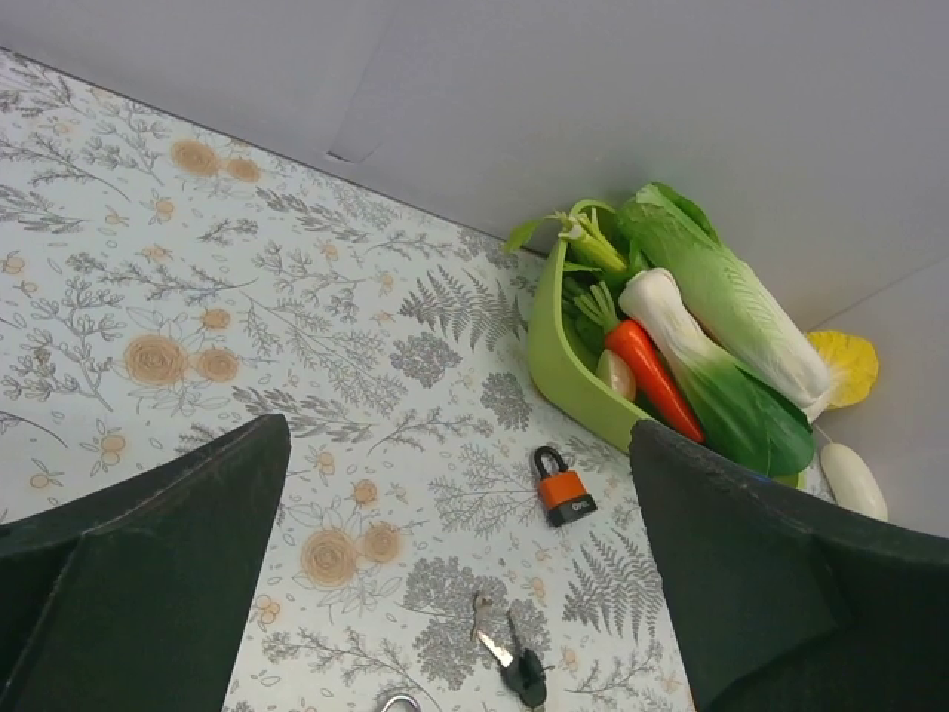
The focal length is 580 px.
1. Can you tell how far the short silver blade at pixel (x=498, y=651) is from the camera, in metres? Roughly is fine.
Depth: 0.43 m.
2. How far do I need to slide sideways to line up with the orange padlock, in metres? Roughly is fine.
Close to 0.09 m to the right.
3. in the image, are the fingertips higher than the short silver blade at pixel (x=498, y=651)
Yes.
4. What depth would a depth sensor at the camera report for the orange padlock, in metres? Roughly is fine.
I'd estimate 0.51 m.
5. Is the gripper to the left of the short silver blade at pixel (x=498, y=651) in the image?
yes
